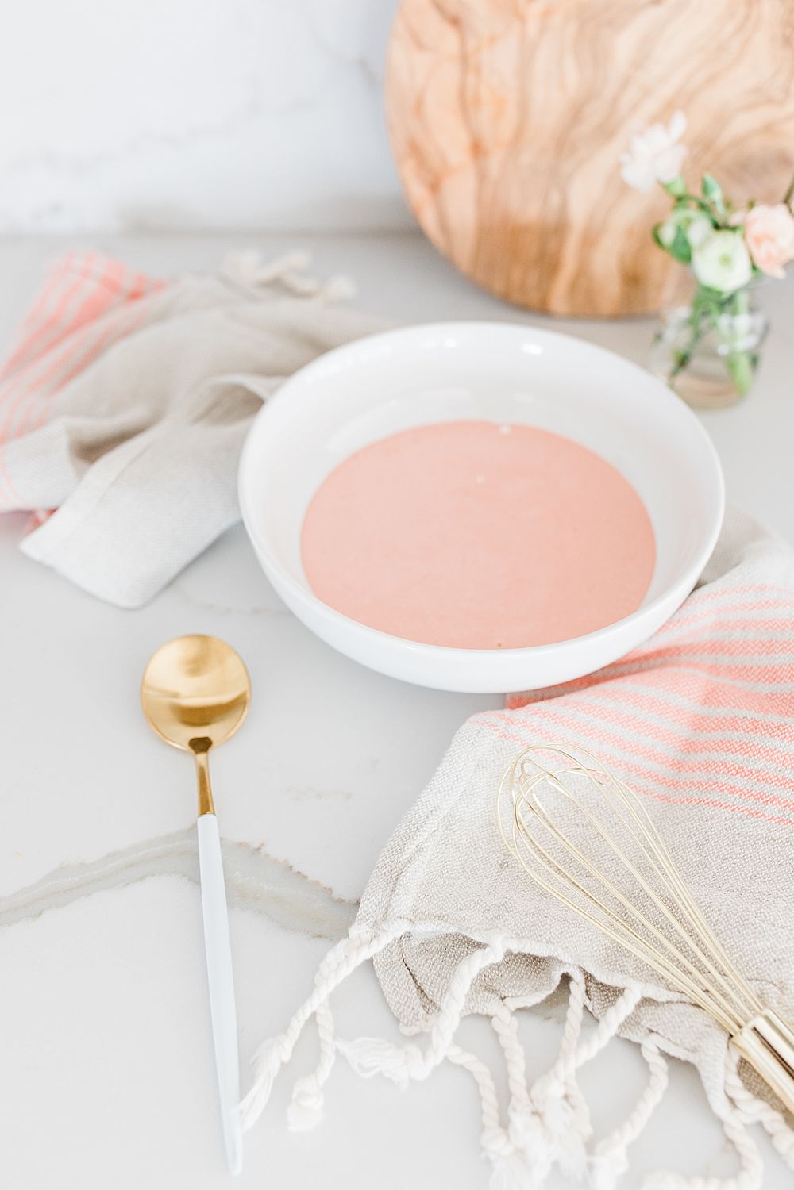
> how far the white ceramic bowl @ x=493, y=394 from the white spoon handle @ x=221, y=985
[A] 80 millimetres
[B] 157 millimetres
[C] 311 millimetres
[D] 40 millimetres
C
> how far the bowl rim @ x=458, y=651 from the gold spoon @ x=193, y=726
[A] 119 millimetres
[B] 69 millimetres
A
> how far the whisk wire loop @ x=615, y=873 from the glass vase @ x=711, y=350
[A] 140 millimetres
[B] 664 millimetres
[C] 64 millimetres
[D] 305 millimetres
D
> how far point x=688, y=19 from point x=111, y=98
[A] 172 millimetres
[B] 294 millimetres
B
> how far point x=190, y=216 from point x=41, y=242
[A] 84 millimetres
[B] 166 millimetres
A
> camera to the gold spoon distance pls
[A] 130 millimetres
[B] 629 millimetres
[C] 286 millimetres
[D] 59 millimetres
B
